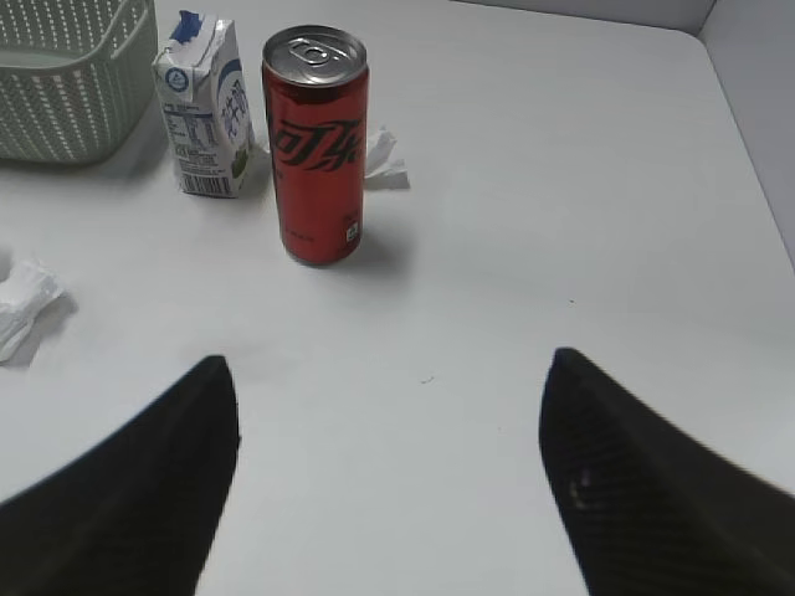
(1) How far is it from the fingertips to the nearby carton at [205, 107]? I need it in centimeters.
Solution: 31.0
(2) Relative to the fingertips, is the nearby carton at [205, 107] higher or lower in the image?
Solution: higher
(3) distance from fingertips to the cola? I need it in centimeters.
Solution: 23.2
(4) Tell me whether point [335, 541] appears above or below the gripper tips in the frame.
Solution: below
